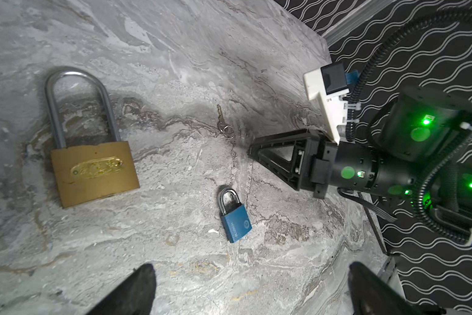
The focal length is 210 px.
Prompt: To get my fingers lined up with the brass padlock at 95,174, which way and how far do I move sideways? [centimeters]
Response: Left: 13.4 cm.

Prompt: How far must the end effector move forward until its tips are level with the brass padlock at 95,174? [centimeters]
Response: 9.2 cm.

